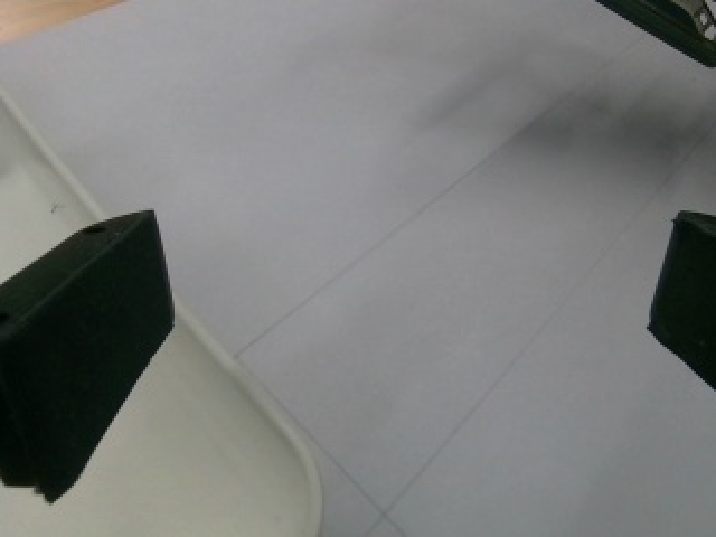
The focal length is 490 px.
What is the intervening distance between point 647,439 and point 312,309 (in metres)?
0.16

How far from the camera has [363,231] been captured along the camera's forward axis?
267mm

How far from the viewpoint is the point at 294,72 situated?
0.35 m

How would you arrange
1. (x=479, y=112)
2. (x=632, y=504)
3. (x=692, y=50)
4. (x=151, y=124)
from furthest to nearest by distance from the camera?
(x=479, y=112) → (x=151, y=124) → (x=692, y=50) → (x=632, y=504)

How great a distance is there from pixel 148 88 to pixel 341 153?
0.14m

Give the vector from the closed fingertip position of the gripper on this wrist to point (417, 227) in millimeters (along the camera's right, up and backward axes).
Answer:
(24, 19, -164)

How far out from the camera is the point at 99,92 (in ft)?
1.05

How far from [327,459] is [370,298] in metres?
0.08

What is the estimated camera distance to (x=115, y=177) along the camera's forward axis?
10.96 inches

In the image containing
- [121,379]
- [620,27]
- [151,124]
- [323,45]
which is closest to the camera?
[121,379]

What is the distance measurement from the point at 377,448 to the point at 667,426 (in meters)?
0.13

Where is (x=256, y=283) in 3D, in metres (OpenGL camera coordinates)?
(-0.050, -0.007, -0.245)

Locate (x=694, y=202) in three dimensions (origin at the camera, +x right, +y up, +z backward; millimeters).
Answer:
(214, 42, -297)

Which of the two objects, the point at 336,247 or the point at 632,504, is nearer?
the point at 632,504

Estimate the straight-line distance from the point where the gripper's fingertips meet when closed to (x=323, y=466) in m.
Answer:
0.12

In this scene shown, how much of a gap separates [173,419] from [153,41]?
0.28 metres

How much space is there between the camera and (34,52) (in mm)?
341

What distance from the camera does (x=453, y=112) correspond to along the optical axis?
1.090ft

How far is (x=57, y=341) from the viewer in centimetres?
6.4

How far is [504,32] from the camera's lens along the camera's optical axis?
1.308ft

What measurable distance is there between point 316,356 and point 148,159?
0.16 meters

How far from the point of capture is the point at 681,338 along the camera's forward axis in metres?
0.08

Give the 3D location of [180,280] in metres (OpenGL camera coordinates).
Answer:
(-0.087, -0.006, -0.243)

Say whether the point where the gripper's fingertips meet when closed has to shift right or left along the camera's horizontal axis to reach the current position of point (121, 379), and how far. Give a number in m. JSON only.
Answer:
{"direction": "left", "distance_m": 0.046}

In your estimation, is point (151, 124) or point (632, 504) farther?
point (151, 124)

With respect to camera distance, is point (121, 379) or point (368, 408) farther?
point (368, 408)

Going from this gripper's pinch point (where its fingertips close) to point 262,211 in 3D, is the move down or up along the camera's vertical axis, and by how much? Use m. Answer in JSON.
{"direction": "up", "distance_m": 0.027}
